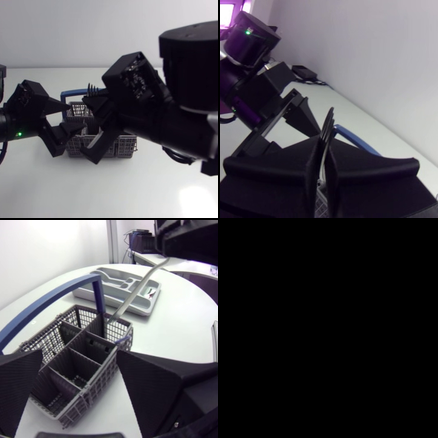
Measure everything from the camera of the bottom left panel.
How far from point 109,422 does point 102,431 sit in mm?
23

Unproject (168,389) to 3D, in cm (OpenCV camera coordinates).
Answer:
(2.9, 2.8, 5.6)

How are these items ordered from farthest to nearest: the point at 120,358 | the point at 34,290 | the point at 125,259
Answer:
1. the point at 125,259
2. the point at 34,290
3. the point at 120,358

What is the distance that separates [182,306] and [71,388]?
0.533 meters

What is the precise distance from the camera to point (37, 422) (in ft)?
0.691

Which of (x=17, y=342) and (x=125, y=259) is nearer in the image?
(x=17, y=342)

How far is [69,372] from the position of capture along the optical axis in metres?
0.263

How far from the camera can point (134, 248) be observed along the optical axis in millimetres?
1261

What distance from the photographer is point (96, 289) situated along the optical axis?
25.1 centimetres

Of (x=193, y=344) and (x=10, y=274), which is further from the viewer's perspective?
(x=10, y=274)

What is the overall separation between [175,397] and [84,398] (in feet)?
0.517

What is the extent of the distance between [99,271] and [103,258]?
0.688 meters

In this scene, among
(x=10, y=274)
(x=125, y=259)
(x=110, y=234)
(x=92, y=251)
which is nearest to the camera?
(x=10, y=274)

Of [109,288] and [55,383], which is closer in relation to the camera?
[55,383]

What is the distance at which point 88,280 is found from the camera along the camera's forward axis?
20.7 centimetres

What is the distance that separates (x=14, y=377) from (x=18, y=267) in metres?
0.714

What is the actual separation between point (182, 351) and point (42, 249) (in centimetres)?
82.8

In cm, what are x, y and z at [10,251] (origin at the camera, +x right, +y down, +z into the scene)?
(-45.7, -37.8, 45.5)

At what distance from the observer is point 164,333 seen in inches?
16.36

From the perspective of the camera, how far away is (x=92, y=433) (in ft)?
0.692

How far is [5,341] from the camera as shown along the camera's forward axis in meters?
0.111

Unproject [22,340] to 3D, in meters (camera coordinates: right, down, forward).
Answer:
(-0.280, 0.042, 0.383)

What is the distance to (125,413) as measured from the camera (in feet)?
0.803
